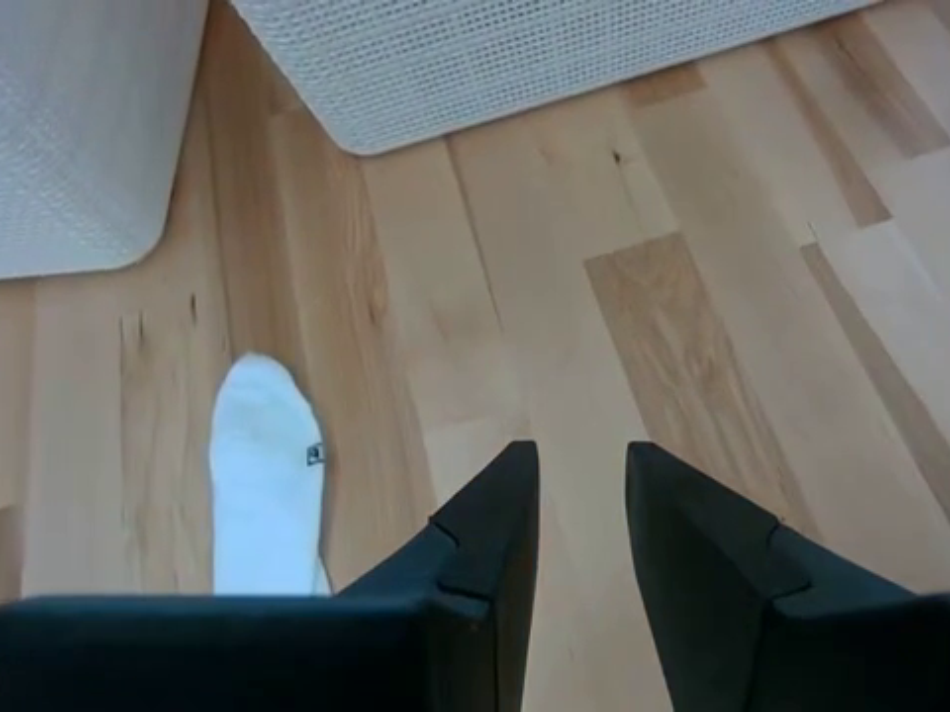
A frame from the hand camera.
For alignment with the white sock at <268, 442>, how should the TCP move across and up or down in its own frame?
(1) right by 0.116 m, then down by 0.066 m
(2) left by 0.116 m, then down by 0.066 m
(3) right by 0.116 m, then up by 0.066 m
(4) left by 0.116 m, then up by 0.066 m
(2)
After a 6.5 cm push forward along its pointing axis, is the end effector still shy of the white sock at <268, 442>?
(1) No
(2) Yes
(2)
